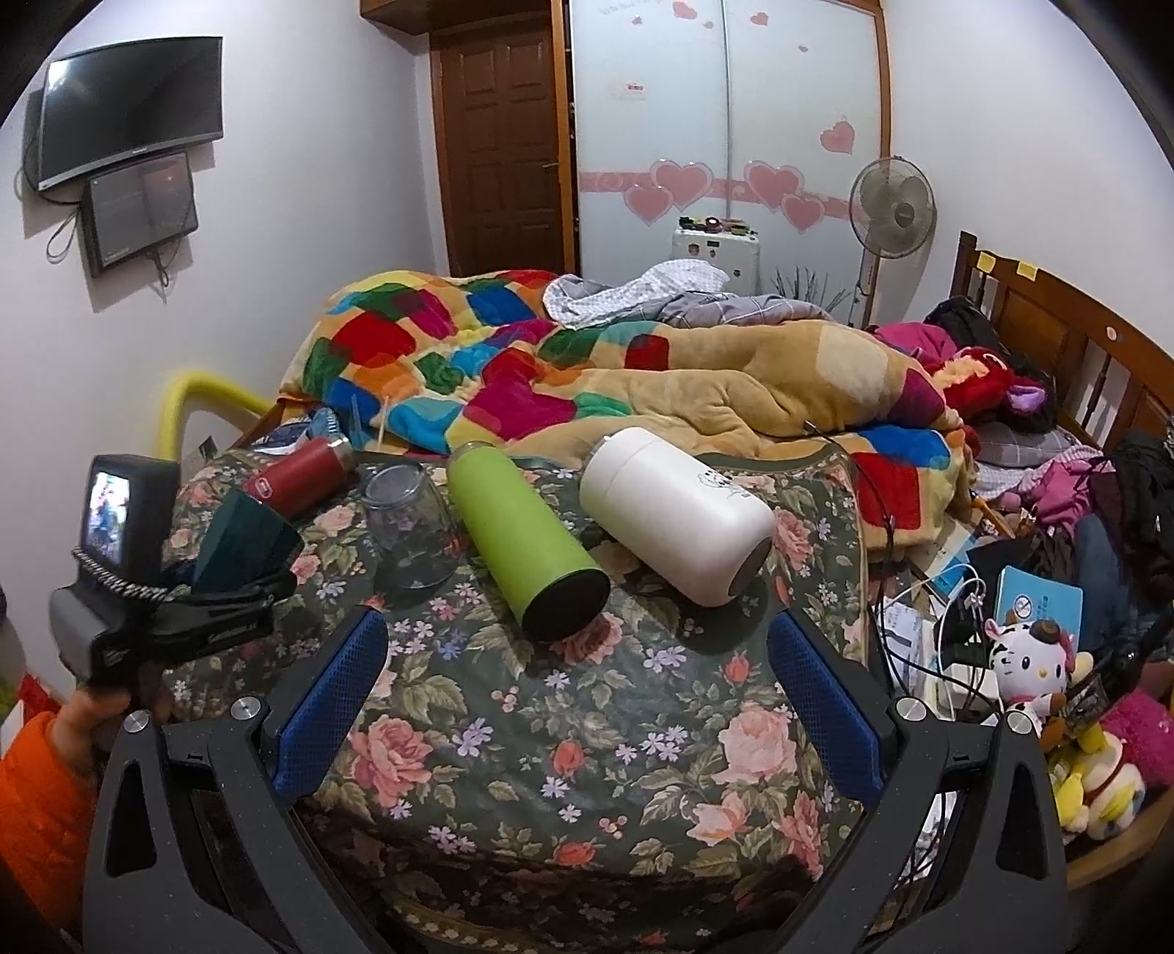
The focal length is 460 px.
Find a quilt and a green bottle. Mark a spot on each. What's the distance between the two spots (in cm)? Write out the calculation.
Quilt: pixel (588, 365), depth ~ 81.6 cm
Green bottle: pixel (524, 544), depth ~ 29.2 cm
Difference across the image ~ 26.5 cm
Depth difference = 81.6 - 29.2 = 52.4 cm
Straight-line distance = sqrt(difference across the image**2 + depth difference**2) = sqrt(26.5**2 + 52.4**2) = 58.7 cm
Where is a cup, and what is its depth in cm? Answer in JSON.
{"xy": [244, 541], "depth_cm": 23.2}
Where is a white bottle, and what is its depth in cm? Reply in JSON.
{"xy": [673, 514], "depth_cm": 28.6}
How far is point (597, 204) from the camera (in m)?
1.829
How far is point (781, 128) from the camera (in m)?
1.400
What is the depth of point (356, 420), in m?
0.680
